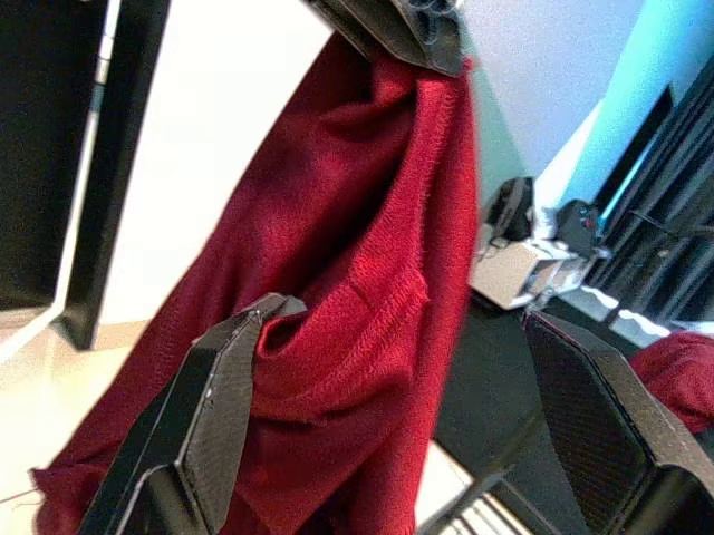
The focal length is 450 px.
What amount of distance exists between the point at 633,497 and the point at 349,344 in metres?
0.055

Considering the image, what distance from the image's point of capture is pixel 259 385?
3.65 inches

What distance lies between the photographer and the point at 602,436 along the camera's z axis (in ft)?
0.247

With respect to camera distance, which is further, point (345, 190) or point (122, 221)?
point (122, 221)

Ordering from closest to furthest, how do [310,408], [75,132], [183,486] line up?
1. [183,486]
2. [310,408]
3. [75,132]

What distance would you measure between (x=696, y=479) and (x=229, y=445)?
0.072 meters

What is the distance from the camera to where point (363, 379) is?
9.4 centimetres

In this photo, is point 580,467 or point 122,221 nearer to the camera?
point 580,467

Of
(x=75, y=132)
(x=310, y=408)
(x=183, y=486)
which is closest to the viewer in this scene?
(x=183, y=486)

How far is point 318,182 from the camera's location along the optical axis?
0.380 ft

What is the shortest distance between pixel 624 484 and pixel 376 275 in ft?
0.194

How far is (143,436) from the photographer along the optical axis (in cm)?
6.8

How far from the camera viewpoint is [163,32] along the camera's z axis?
90.2 cm

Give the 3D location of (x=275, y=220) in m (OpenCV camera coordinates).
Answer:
(-0.022, -0.011, 0.120)

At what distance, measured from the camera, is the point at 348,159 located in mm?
115

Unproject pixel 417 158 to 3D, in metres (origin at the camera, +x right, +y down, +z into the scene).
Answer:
(0.015, -0.025, 0.111)

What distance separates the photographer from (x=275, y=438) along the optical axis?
0.099 metres

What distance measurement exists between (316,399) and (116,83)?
1.074 meters

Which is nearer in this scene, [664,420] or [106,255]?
[664,420]

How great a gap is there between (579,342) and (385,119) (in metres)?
0.070

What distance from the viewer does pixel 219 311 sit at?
11.3 cm

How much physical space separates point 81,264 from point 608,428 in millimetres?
1192

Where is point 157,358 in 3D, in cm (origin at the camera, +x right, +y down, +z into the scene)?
(-5.2, 2.6, 11.8)
